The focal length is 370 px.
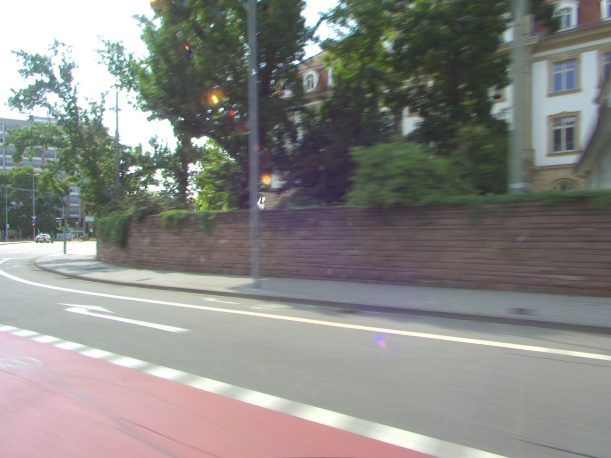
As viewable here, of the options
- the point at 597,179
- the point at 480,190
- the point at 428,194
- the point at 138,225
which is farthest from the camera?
the point at 138,225

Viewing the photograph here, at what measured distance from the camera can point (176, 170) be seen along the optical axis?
31171 millimetres

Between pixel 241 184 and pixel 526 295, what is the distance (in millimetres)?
12225

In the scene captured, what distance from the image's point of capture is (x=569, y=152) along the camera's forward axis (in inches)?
1067

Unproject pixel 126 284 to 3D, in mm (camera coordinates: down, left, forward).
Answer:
(1875, 6251, 13272)

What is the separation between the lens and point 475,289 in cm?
990

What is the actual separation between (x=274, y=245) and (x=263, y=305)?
4714 millimetres

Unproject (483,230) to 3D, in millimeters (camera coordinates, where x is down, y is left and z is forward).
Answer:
(44, -4722, 9806)

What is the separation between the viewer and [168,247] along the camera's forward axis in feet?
54.9

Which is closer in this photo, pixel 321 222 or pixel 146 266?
pixel 321 222

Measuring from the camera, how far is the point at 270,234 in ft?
44.7

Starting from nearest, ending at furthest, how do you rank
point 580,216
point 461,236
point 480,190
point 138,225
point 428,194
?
point 580,216, point 461,236, point 428,194, point 480,190, point 138,225

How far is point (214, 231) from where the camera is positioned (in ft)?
49.4

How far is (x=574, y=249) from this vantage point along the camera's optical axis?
8.74m

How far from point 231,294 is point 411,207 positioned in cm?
566

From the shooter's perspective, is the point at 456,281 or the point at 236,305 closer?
the point at 236,305

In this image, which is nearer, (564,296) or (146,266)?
(564,296)

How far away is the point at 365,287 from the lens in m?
10.8

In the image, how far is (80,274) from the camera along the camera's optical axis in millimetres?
16120

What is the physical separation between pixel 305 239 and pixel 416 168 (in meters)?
4.25

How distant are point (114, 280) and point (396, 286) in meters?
10.2

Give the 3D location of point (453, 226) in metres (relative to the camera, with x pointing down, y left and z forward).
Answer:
(-0.05, -4.10, 10.22)

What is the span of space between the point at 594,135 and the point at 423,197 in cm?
610
